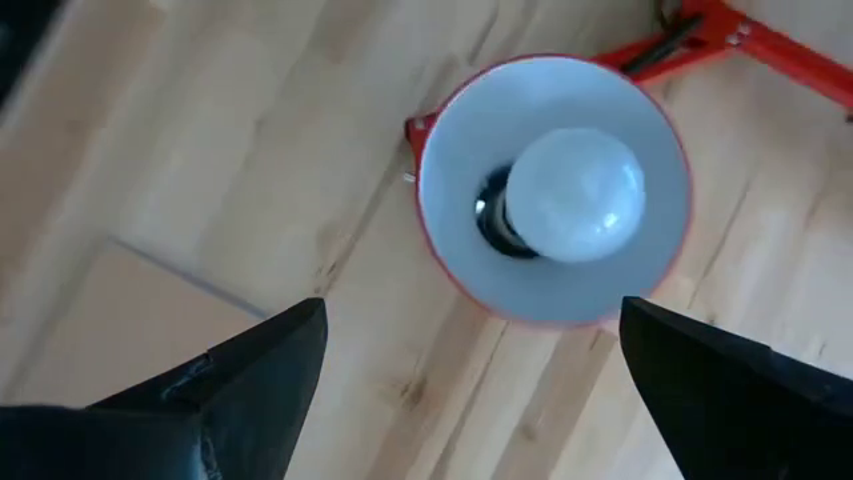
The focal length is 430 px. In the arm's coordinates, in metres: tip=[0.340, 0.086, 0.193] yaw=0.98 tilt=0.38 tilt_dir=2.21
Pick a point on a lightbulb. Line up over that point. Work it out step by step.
Lightbulb: pixel (576, 194)
Where the gripper would land: (410, 266)
Error right in the picture ≈ 0.057 m
Error up in the picture ≈ 0.038 m
Picture right, in the arm's axes = (cos(yaw), sin(yaw)) = (cos(0.98), sin(0.98)) = (0.557, 0.830)
Picture up, in the arm's axes = (-sin(yaw), cos(yaw)) = (-0.830, 0.557)
Move = error right × picture right + error up × picture up = 0.057 × (0.557, 0.830) + 0.038 × (-0.830, 0.557) = (0.000, 0.068) m
Target = tip + move = (0.340, 0.086) + (0.000, 0.068) = (0.340, 0.154) m
Length of the move = √(0.000² + 0.068²) = 0.068 m
Lined up already (within 0.02 m)? 0.068 ≥ 0.02, so no
